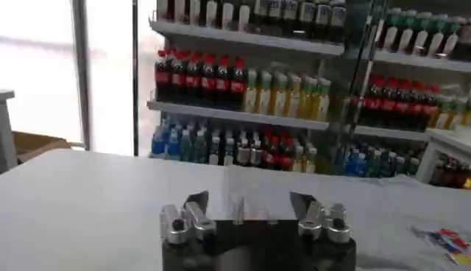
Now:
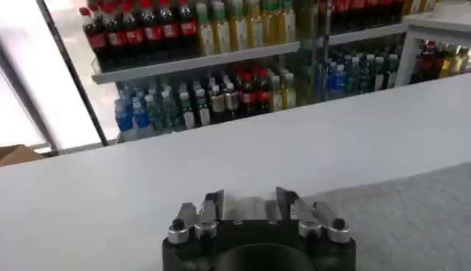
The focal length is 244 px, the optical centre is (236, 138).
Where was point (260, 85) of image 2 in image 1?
[285, 150]
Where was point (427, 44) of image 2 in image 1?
[449, 158]
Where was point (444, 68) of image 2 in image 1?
[466, 185]
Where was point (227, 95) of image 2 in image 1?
[253, 150]
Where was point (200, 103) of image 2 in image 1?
[227, 150]
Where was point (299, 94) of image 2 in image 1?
[317, 168]
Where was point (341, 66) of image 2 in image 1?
[363, 155]
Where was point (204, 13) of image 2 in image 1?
[253, 79]
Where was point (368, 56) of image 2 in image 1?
[390, 153]
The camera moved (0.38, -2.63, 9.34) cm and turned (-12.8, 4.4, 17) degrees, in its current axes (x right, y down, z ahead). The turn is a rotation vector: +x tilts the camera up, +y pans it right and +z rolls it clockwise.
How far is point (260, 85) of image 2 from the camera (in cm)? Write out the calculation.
In image 1: (285, 150)
Lens distortion: small
With the camera's turn undone = (285, 150) rotated by (12.8, -4.4, -17) degrees = (260, 84)
Disparity in y = 84 - 85 = -1 px, too small to triangulate
Depth: about 114.0 cm
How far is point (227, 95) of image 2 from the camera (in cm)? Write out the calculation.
In image 1: (253, 150)
Lens distortion: small
With the camera's turn undone = (253, 150) rotated by (12.8, -4.4, -17) degrees = (229, 93)
Disparity in x = 229 - 227 = 2 px, too small to triangulate
Depth: about 112.5 cm
